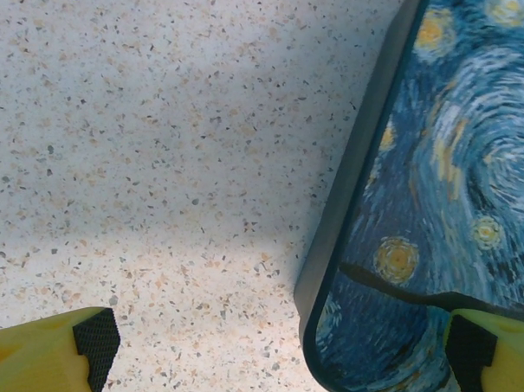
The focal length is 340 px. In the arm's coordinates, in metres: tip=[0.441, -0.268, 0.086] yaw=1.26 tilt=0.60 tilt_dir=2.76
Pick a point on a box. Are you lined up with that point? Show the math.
Box: at (447, 168)
Where the gripper would land if lowered straight down: (272, 291)
Offset right in the picture ≈ 0.048 m
Offset up in the picture ≈ 0.044 m
Picture right, in the arm's axes = (cos(yaw), sin(yaw)) = (cos(1.26), sin(1.26)) = (0.306, 0.952)
Picture up, in the arm's axes = (-sin(yaw), cos(yaw)) = (-0.952, 0.306)
Move = offset right × picture right + offset up × picture up = 0.048 × (0.306, 0.952) + 0.044 × (-0.952, 0.306) = (-0.027, 0.059) m
New position = tip + move = (0.441, -0.268) + (-0.027, 0.059) = (0.414, -0.209) m
Distance to move = √((-0.027)² + 0.059²) = 0.065 m
Lined up (within 0.02 m)? 0.065 ≥ 0.02, so no
